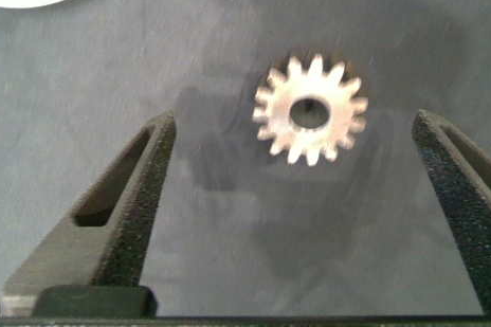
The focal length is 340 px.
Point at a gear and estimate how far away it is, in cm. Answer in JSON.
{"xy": [313, 84], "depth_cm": 12.5}
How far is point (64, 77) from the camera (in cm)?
15.8
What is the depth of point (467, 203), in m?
0.090
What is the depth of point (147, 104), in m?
0.160
